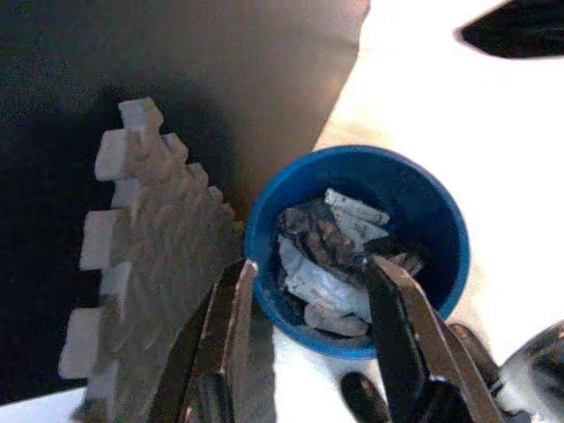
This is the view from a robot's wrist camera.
Query: Give an estimate of the distance between the grey foam puzzle mat @ (150, 238) and point (286, 174).
Result: About 28.2cm
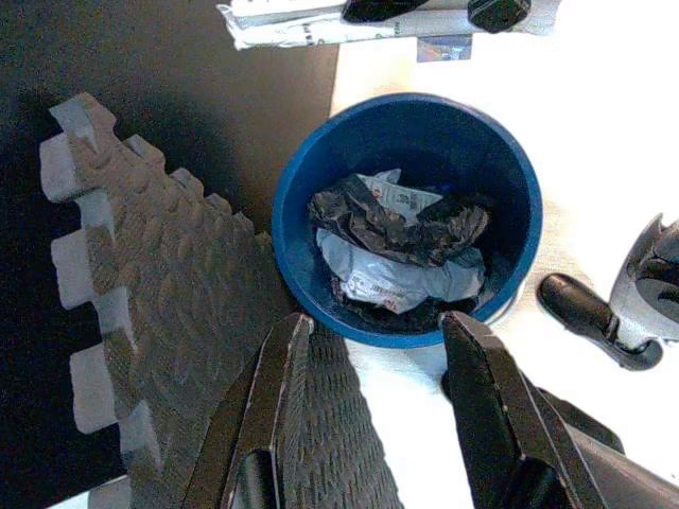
Query: Give an estimate of the distance between the grey foam mat @ (160, 285) and point (615, 17).
Result: About 84.5cm
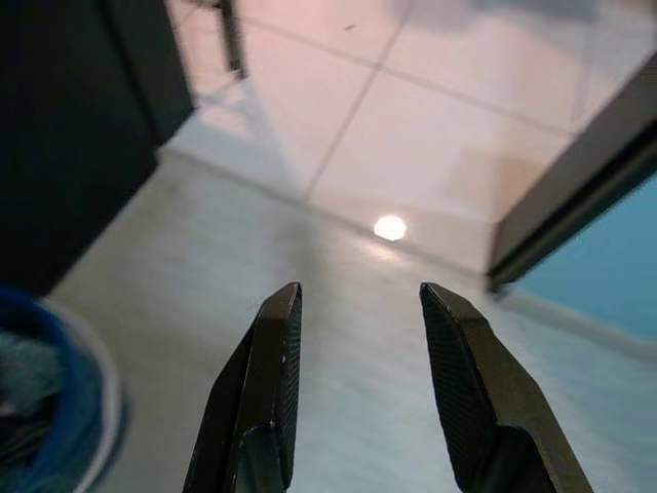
Query: Give an estimate of the distance between point (170, 178) and point (432, 237).
Result: About 57.4cm
